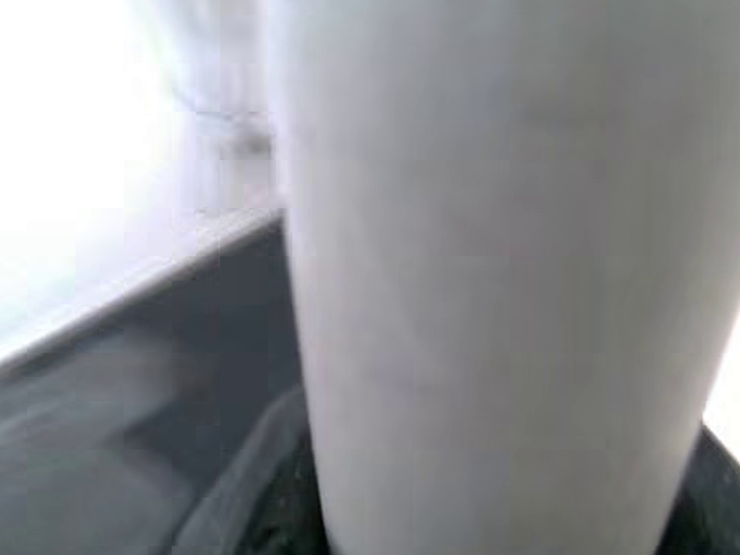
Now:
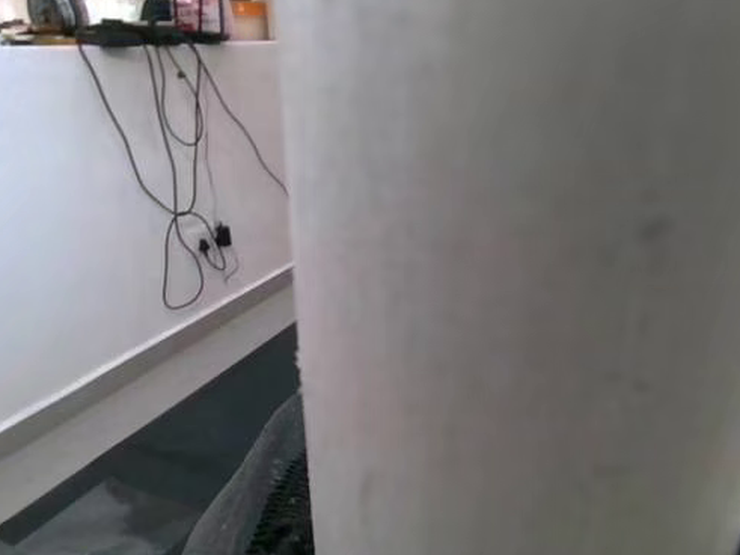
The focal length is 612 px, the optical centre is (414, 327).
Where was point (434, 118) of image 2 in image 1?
out of view
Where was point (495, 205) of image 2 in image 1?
out of view
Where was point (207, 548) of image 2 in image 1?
on the gripper
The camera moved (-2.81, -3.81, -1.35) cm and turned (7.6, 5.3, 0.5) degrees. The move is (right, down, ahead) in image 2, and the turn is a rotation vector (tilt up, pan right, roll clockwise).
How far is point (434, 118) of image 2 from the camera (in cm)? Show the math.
In image 1: out of view, so can't triangulate
Estimated depth ≈ 4.2 cm
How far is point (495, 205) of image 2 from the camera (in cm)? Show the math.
In image 1: out of view, so can't triangulate
Estimated depth ≈ 4.4 cm
